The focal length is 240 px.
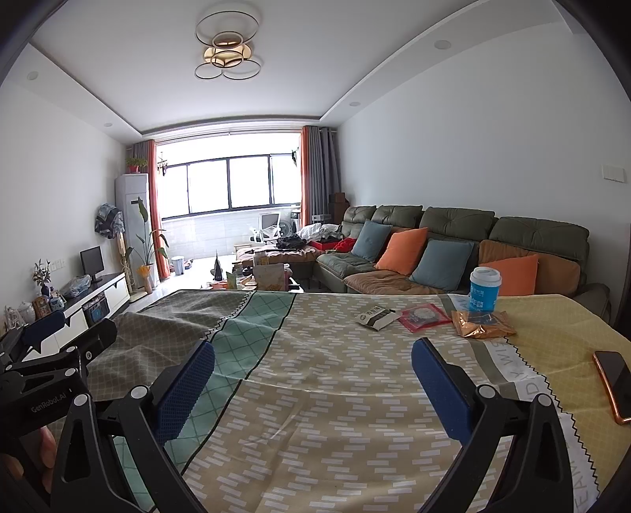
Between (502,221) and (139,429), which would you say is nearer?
(139,429)

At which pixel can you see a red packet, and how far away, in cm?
(424, 315), 34.5 cm

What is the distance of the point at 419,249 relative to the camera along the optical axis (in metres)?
1.646

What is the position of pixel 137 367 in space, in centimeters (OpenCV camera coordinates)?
(-21.2, 11.5, 22.1)

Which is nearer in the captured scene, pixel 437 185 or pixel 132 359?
pixel 132 359

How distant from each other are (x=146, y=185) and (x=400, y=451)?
3834mm

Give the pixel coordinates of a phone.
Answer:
(615, 385)

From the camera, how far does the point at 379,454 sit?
138 mm

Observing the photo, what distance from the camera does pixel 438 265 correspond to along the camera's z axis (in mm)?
1388

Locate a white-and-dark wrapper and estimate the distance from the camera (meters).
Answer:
(375,317), 0.348 meters

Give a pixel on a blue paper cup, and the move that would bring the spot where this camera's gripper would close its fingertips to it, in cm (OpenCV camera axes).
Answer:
[484,290], offset (27.4, -0.8, 18.8)

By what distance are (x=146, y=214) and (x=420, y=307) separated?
3.509m

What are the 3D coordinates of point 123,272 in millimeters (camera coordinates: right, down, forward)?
(-2277, 3, 2287)

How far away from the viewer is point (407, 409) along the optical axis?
0.589 feet

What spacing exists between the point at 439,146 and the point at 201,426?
232.5cm

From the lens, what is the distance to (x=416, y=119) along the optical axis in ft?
6.255

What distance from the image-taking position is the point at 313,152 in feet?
11.711

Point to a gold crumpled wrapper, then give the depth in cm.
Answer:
(480,329), 27.1 cm

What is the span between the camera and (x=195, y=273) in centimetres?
360.2

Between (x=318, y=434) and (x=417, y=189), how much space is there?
7.845 ft

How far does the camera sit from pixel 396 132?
7.413ft

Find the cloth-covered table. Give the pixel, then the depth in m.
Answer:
[315,394], 0.209 m

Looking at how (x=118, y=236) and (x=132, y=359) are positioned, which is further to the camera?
(x=118, y=236)
